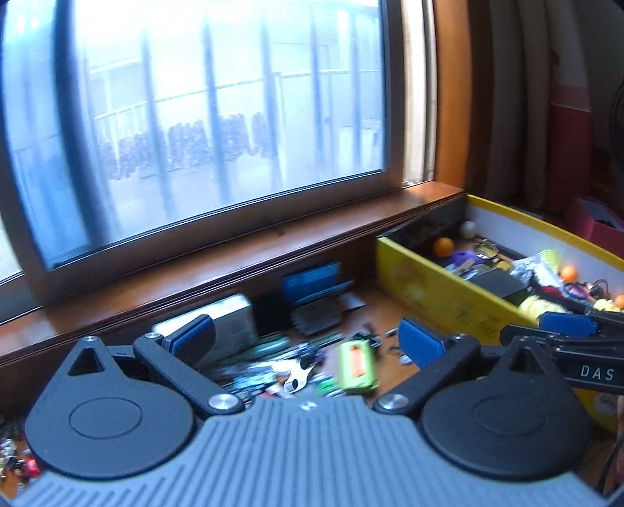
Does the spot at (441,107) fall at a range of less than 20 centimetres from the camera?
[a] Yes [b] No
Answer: b
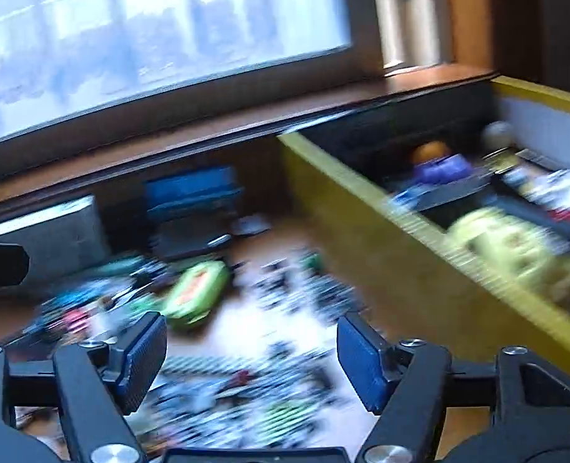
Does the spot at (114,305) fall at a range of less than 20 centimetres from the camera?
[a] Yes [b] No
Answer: b
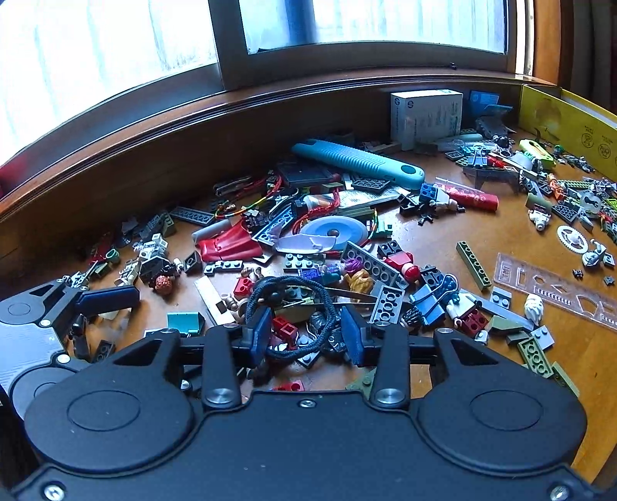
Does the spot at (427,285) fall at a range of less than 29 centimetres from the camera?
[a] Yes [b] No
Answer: a
